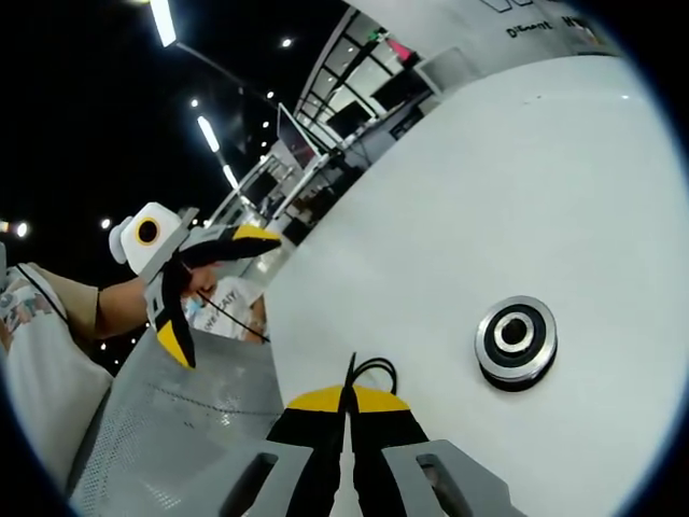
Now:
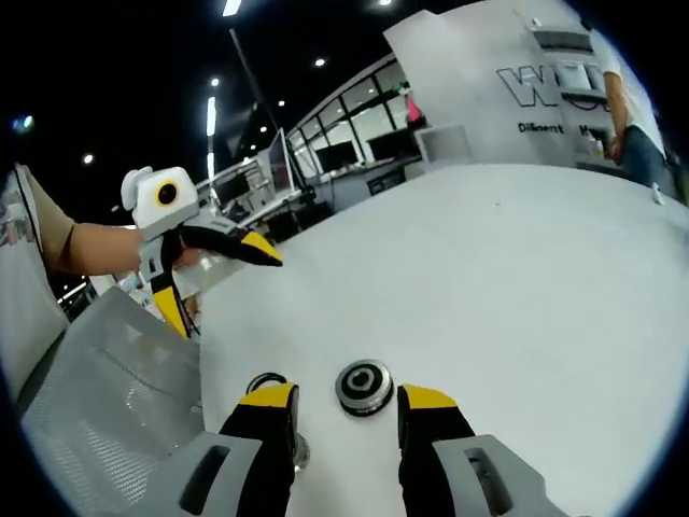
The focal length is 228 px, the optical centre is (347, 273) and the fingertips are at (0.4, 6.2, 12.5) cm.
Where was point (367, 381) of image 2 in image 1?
[525, 333]
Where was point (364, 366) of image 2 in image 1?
[514, 310]
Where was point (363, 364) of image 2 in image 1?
[511, 306]
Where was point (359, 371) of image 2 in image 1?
[508, 317]
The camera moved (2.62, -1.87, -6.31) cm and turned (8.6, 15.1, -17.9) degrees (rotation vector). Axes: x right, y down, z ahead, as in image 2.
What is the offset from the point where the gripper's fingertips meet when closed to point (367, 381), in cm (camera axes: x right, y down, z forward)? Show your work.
Same point in image 1: (525, 333)
Lens distortion: too large to triangulate
Depth: about 14.9 cm
Right of the camera: about 1.5 cm
Down from the camera: about 7.7 cm
Offset = (right, down, depth) - fingertips = (1.5, 7.7, 14.9) - (0.4, 6.2, 12.5) = (1.1, 1.5, 2.4) cm
Would the fingertips close on that exact spot? no
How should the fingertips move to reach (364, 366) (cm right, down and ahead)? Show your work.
Same point in image 1: (514, 310)
Lens distortion: too large to triangulate
Depth: about 16.1 cm
Right of the camera: about 1.3 cm
Down from the camera: about 7.0 cm
Offset = (right, down, depth) - fingertips = (1.3, 7.0, 16.1) - (0.4, 6.2, 12.5) = (0.9, 0.8, 3.6) cm
Would the fingertips close on that exact spot? no
